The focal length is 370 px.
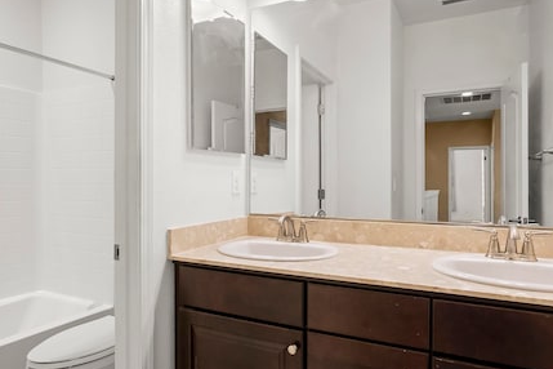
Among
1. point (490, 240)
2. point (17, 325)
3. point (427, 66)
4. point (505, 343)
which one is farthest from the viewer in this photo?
point (17, 325)

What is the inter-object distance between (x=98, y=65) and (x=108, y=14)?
324mm

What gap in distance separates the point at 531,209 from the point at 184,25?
63.4 inches

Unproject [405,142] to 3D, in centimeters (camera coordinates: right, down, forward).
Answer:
(59, -19, 166)

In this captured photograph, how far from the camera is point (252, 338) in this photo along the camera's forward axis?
132 cm

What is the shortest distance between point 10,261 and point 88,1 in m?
1.78

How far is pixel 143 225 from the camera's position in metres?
1.38

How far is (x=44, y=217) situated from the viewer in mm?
2647

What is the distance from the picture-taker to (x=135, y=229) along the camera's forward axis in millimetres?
1378

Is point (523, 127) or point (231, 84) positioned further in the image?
point (231, 84)

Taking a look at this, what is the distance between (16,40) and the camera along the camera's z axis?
2488mm

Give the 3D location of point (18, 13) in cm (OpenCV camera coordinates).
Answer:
(-172, -115, 250)

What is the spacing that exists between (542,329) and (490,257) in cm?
45

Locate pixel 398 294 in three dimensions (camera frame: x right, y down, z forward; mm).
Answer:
(363, 325, 1081)

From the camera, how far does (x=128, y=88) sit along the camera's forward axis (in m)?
1.38

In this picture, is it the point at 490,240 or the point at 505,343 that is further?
the point at 490,240

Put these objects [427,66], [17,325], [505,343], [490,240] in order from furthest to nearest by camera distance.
1. [17,325]
2. [427,66]
3. [490,240]
4. [505,343]

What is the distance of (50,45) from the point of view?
8.47 feet

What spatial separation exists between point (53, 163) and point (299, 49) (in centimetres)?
190

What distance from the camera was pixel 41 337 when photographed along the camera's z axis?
201 cm

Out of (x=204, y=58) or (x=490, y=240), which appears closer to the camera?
(x=490, y=240)

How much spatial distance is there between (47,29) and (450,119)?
2688mm

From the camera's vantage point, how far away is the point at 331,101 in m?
1.83
